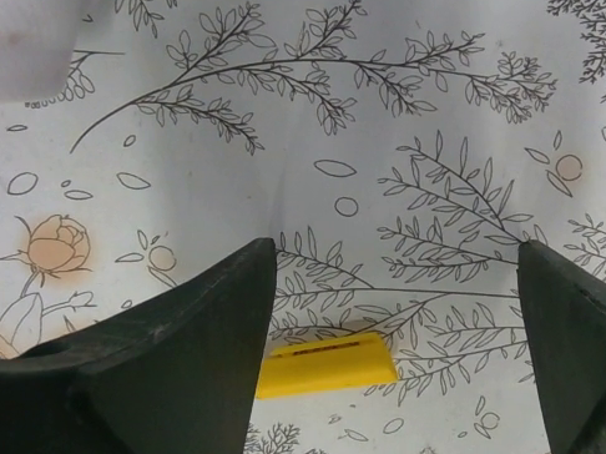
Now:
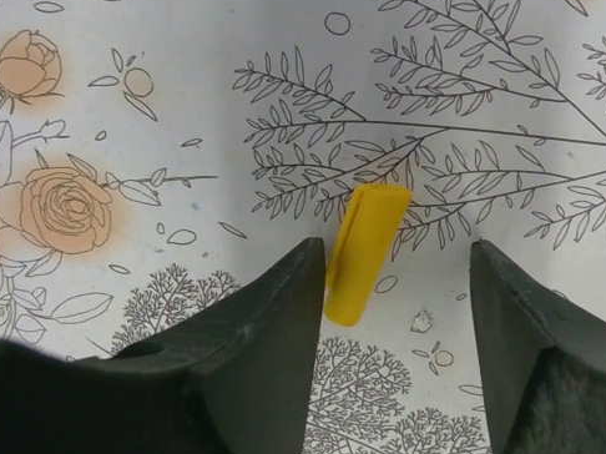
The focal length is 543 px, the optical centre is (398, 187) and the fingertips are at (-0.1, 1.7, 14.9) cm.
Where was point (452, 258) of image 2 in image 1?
[454, 402]
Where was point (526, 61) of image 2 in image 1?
[518, 235]
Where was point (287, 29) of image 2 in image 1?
[300, 212]
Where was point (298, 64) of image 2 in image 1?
[311, 241]
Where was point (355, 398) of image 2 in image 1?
out of view
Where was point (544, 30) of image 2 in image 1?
[533, 209]
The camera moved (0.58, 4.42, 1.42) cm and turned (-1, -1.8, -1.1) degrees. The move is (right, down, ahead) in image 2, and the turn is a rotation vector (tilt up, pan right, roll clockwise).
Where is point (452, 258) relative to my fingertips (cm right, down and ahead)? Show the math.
Same point in image 1: (454, 402)
Lens distortion: small
Without the rotation = (454, 402) rotated by (1, 1.8, 1.1) degrees = (467, 393)
Parallax in y = 393 - 258 = 135 px
Pixels from centre = 393 - 187 = 206 px
Depth = (focal length * move down - pixels from centre * move ahead) / parallax = (543 * 4.42 - 206 * 1.42) / 135 = (2400.06 - 292.52) / 135 = 2107.54 / 135 = 15.6 cm
Right of the camera = (x - centre x) * depth / focal length = (452 - 398) * 15.6 / 543 = 1.6 cm
Down from the camera = (y - centre y) * depth / focal length = (258 - 187) * 15.6 / 543 = 2.0 cm
Offset = (right, down, depth) - fingertips = (1.6, 2.0, 15.6) - (-0.1, 1.7, 14.9) = (1.7, 0.3, 0.7) cm
Would closing now pinch that exact spot? yes
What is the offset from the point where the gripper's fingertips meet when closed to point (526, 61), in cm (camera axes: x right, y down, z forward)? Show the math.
Same point in image 1: (518, 235)
Lens distortion: small
Without the rotation = (518, 235) rotated by (1, 1.8, 1.1) degrees = (535, 228)
Parallax in y = 228 - 61 = 167 px
Pixels from centre = 228 - 187 = 41 px
Depth = (focal length * move down - pixels from centre * move ahead) / parallax = (543 * 4.42 - 41 * 1.42) / 167 = (2400.06 - 58.22) / 167 = 2341.84 / 167 = 14.0 cm
Right of the camera = (x - centre x) * depth / focal length = (526 - 398) * 14.0 / 543 = 3.3 cm
Down from the camera = (y - centre y) * depth / focal length = (61 - 187) * 14.0 / 543 = -3.2 cm
Offset = (right, down, depth) - fingertips = (3.3, -3.2, 14.0) - (-0.1, 1.7, 14.9) = (3.4, -4.9, -0.9) cm
Would closing now pinch that exact spot? no
